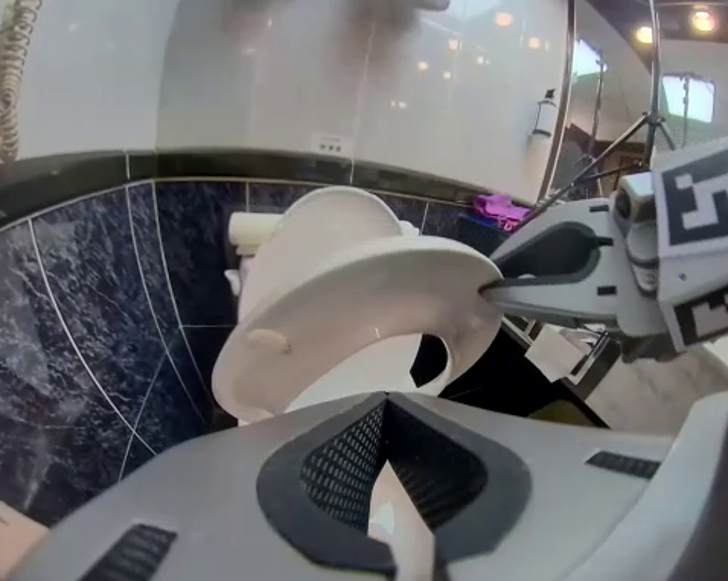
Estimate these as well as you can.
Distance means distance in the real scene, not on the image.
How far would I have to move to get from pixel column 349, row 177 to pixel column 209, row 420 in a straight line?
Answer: 37.1 inches
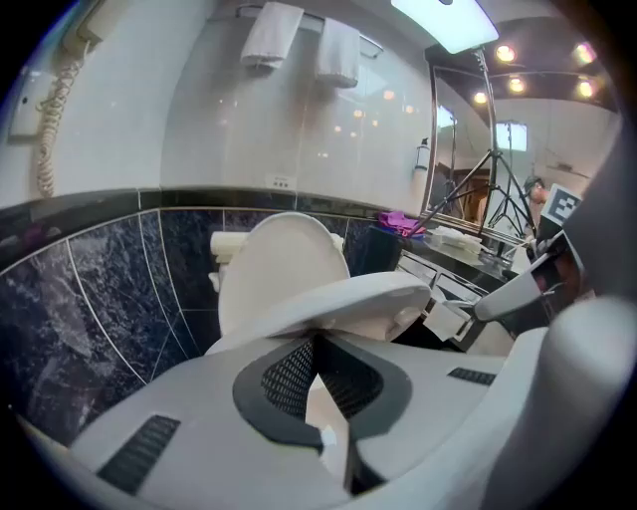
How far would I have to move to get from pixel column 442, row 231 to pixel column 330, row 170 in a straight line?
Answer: 22.4 inches
